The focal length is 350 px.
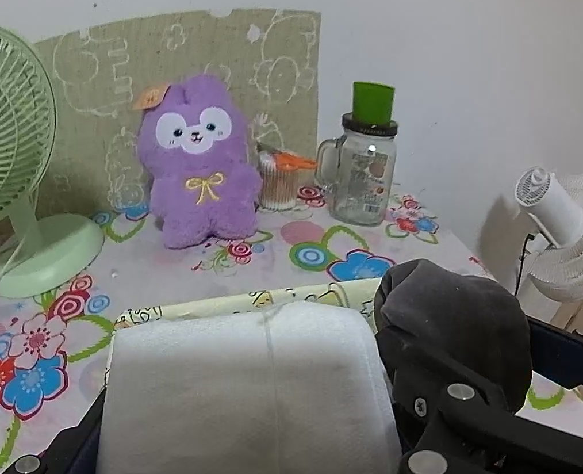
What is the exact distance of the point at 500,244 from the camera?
2.637 feet

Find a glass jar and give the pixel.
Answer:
(366, 173)

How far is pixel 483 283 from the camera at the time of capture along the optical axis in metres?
0.12

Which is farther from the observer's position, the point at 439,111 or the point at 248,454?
the point at 439,111

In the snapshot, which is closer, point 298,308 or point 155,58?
point 298,308

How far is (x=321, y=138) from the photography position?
543 mm

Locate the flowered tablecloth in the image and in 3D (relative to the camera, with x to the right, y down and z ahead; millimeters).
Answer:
(21, 357), at (-260, 107, 254)

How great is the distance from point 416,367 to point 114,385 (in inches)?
3.43

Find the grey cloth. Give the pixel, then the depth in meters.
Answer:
(452,322), 0.107 meters

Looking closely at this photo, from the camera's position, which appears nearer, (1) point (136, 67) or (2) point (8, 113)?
(2) point (8, 113)

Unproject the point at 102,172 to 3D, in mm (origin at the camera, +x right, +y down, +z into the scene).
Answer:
(-274, -106, 466)

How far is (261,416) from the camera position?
0.267ft

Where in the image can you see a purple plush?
(202,161)

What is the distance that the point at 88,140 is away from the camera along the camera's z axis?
1.427ft

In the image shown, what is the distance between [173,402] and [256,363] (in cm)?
2.5

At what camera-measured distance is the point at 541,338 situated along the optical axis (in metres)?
0.10

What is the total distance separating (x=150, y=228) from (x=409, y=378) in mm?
430

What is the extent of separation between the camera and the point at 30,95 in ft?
0.74

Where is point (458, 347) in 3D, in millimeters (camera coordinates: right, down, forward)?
(56, 34, 103)

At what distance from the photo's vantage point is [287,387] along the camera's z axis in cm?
8.8

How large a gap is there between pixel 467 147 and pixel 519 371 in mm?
631
